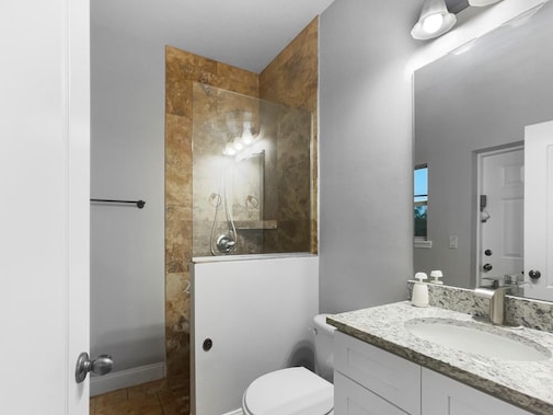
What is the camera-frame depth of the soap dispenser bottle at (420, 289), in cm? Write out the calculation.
Edges: (420, 271), (420, 307)
Real span across the view ≈ 15.5 cm
Apparent span = 307 − 271 = 36 px
Focal length ≈ 290 px
Depth = focal length × real span ÷ apparent span = 290 × 15.5 ÷ 36 = 124.9 cm
